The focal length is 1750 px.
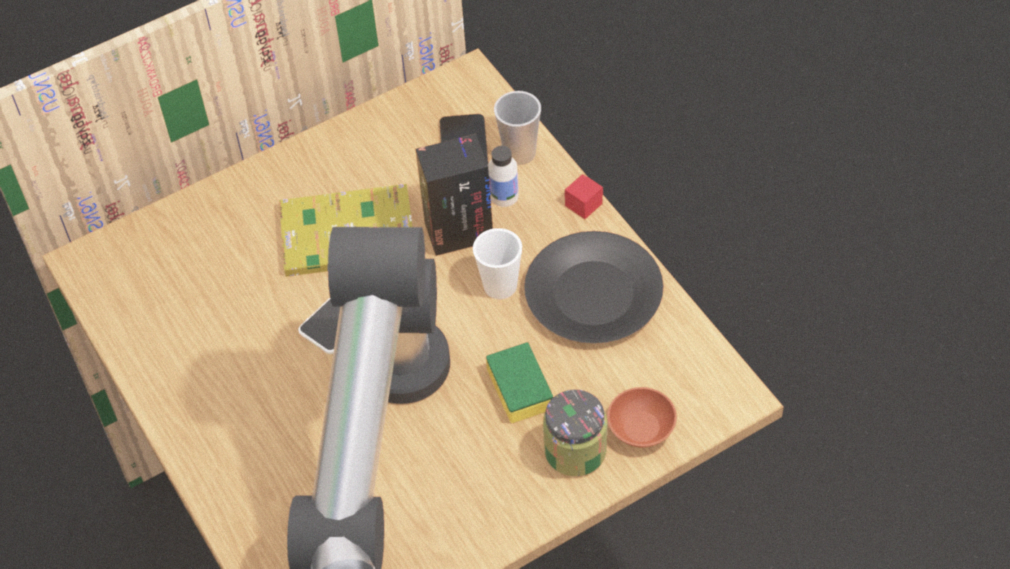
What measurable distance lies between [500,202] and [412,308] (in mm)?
393

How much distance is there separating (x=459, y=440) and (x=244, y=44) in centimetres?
70.7

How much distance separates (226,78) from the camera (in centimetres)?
268.5

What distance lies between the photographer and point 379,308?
2167 millimetres

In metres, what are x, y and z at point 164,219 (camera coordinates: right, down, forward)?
(-0.519, -0.099, 2.670)

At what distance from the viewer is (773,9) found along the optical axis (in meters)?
3.981

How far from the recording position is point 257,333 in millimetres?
2537

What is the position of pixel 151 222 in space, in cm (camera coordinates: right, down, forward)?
(-53.9, -9.5, 266.8)

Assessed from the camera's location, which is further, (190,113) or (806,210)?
(806,210)

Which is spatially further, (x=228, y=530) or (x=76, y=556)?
(x=76, y=556)

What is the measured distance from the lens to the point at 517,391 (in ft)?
7.938

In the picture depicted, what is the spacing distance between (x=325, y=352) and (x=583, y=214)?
0.442 m

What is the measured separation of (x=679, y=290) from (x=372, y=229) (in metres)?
0.566

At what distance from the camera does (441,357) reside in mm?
2457

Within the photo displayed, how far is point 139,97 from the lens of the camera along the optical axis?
8.576 ft

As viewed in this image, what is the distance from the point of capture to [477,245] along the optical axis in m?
2.509

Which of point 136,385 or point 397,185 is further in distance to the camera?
point 397,185

